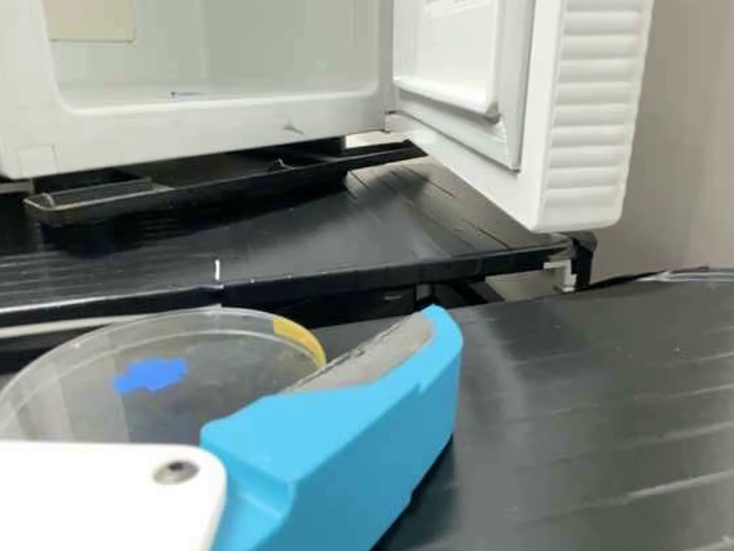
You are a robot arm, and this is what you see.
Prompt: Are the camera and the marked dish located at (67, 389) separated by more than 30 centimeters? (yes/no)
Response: No.

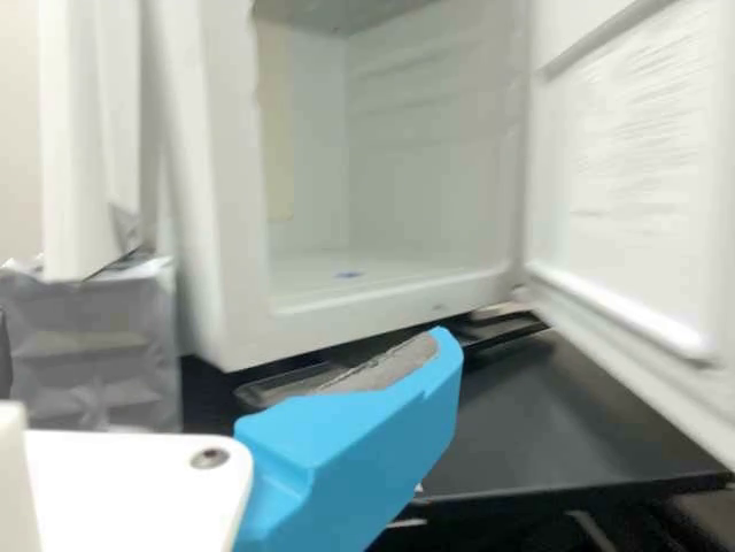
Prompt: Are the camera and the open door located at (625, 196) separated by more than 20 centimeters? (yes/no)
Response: Yes.

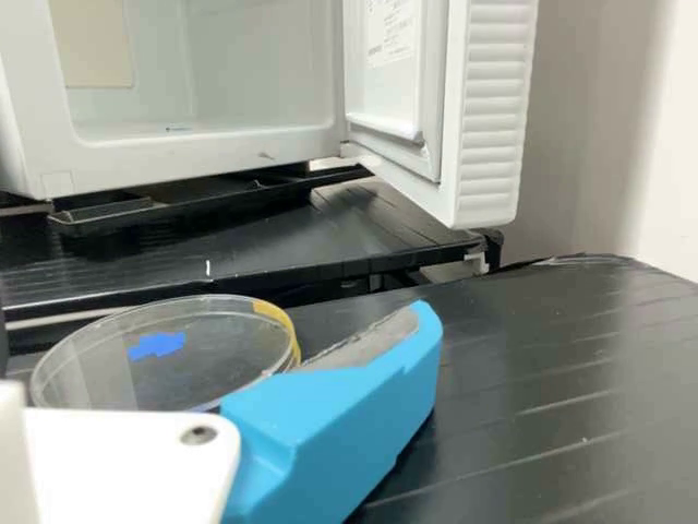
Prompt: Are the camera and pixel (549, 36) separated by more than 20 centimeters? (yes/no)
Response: Yes.

